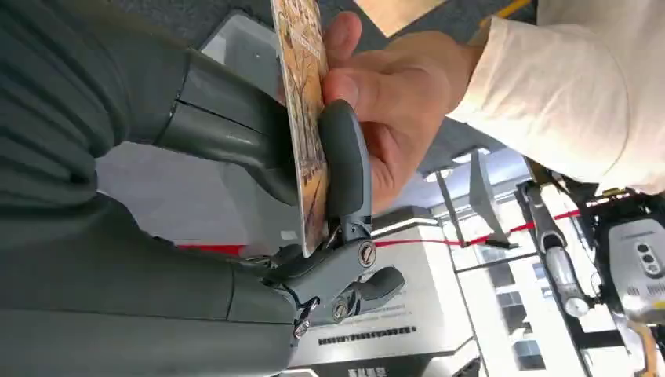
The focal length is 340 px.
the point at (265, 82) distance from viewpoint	126.3 cm.
